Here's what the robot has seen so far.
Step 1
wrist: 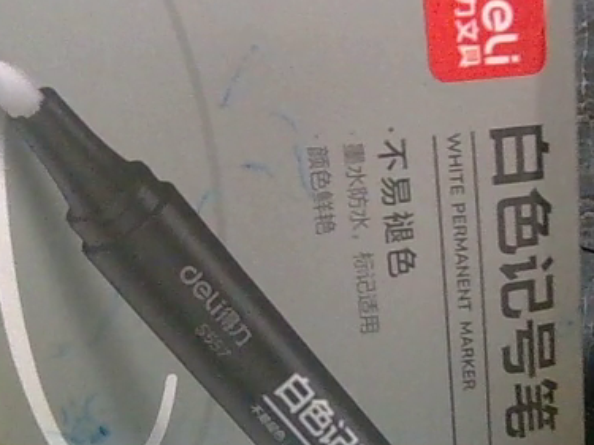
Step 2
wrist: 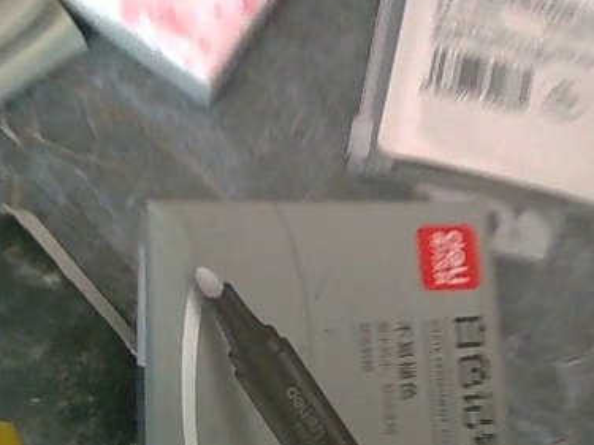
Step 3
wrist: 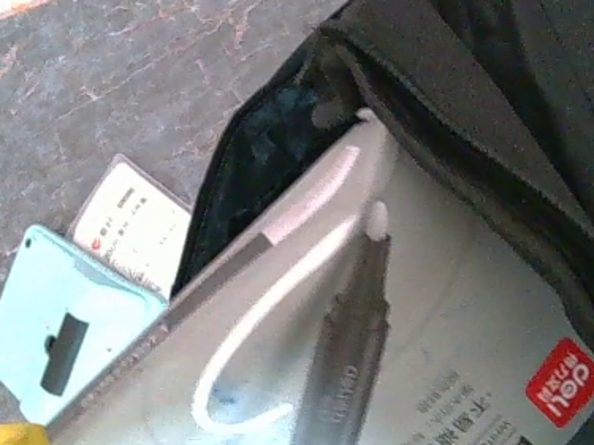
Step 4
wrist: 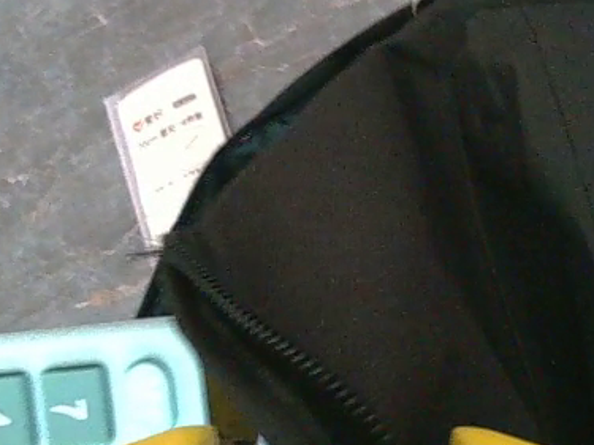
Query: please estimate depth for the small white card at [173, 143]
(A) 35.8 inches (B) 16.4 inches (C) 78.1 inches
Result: (B) 16.4 inches
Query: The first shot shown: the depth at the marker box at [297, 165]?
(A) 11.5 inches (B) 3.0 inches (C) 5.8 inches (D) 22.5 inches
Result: (B) 3.0 inches
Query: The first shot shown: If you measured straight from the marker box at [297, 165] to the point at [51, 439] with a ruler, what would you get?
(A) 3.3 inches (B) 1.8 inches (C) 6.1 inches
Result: (B) 1.8 inches
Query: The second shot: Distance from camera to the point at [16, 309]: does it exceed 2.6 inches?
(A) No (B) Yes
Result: (B) Yes
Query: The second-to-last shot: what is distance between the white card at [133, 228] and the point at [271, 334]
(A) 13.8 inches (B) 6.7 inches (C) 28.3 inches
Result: (A) 13.8 inches
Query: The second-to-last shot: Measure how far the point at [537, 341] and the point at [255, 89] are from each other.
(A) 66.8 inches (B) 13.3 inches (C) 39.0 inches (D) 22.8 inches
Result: (B) 13.3 inches
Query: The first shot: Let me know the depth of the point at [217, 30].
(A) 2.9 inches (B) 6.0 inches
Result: (A) 2.9 inches
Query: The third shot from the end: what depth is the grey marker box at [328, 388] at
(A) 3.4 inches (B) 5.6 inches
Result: (B) 5.6 inches
